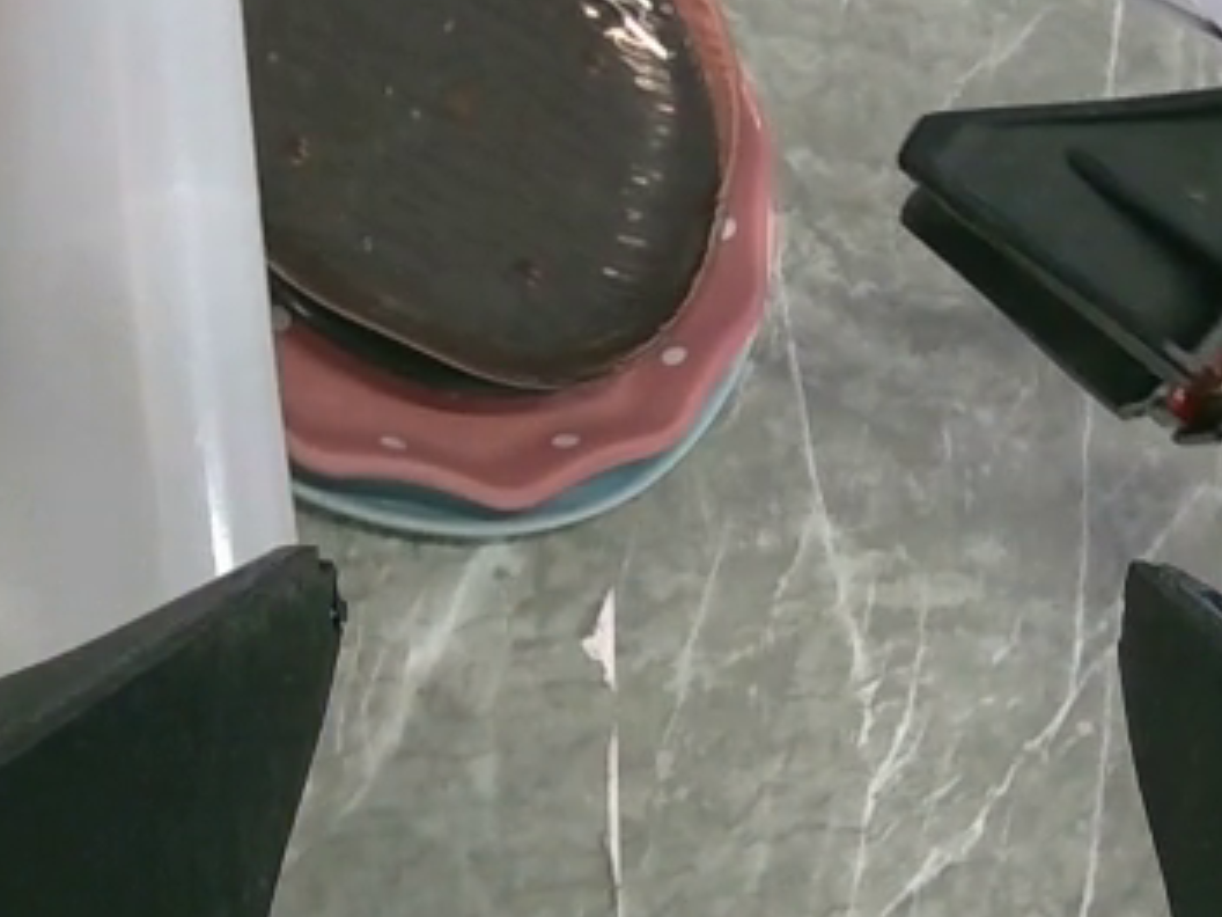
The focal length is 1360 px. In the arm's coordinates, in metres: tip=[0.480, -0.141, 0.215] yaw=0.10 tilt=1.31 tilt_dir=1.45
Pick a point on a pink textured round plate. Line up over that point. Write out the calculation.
Pink textured round plate: pixel (355, 418)
Spot straight below the gripper: (171, 742)
Gap right in the image ≈ 0.020 m
Gap up in the image ≈ 0.071 m
Image right, in the arm's axes = (cos(yaw), sin(yaw)) = (cos(0.10), sin(0.10)) = (0.995, 0.100)
Image up, in the arm's axes = (-sin(yaw), cos(yaw)) = (-0.100, 0.995)
Move = gap right × image right + gap up × image up = 0.020 × (0.995, 0.100) + 0.071 × (-0.100, 0.995) = (0.013, 0.073) m
Goal = tip + move = (0.480, -0.141) + (0.013, 0.073) = (0.493, -0.068) m
Length of the move = √(0.013² + 0.073²) = 0.074 m
Lined up before moving (within 0.02 m)? 0.074 ≥ 0.02, so no
